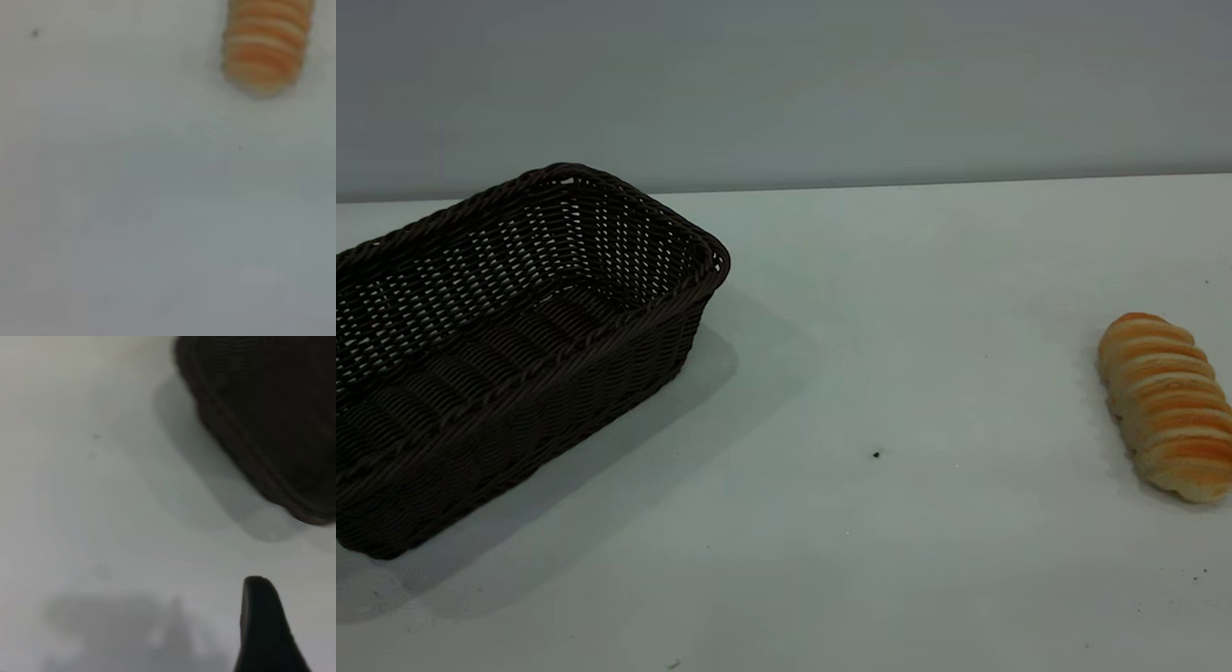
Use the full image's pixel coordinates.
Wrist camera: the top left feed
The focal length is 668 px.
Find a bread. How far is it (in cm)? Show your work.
Position in the image: (269, 4)
Opposite edges: (228, 1), (312, 14)
Size in pixels = sqrt((312 - 228)^2 + (14 - 1)^2) = 85 px
Physical size: about 6.2 cm
Distance = focal length * physical size / size in pixels = 668 * 6.2 / 85 = 48.7 cm
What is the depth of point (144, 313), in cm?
43.1
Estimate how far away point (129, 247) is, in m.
0.451
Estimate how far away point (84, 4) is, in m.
0.544
